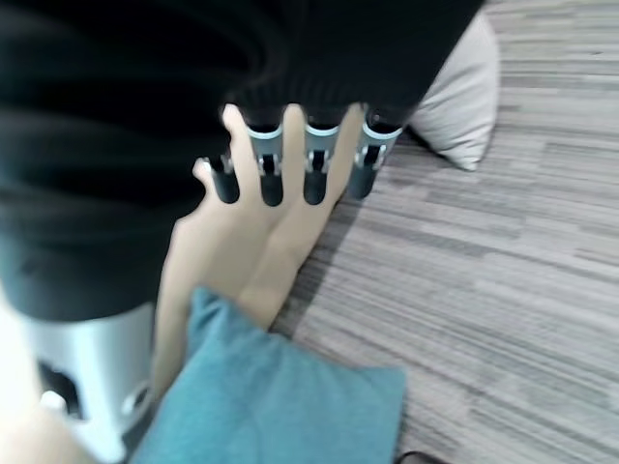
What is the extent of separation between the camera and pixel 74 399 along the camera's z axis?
7.1cm

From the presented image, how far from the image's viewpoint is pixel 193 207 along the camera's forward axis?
2.70 inches

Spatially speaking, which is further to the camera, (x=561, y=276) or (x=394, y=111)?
(x=561, y=276)

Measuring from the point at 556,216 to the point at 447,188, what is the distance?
203 millimetres

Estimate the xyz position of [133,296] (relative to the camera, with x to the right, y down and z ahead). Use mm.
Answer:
(-36, 11, 68)

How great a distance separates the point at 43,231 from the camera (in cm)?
5.5

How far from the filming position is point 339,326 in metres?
0.616

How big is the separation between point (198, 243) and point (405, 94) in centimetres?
39.2

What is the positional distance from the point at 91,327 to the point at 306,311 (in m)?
0.608

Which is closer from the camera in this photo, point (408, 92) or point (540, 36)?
point (408, 92)

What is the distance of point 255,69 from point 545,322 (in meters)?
0.643

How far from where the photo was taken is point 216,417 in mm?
359

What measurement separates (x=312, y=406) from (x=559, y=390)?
0.385 metres

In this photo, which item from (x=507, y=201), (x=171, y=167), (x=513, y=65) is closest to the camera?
(x=171, y=167)

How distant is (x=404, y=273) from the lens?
2.064 feet

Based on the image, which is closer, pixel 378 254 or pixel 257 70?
pixel 257 70

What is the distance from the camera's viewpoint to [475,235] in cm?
62.2

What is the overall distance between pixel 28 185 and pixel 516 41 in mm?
1167

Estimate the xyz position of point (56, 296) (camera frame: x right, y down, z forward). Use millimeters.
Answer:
(-48, 10, 61)

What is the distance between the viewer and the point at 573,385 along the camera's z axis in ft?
1.515

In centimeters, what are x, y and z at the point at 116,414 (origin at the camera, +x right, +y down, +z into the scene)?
(-4.3, 4.1, 7.5)

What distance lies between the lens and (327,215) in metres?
0.667

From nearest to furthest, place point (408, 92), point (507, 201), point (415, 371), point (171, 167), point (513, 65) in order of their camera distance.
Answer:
1. point (171, 167)
2. point (408, 92)
3. point (415, 371)
4. point (507, 201)
5. point (513, 65)
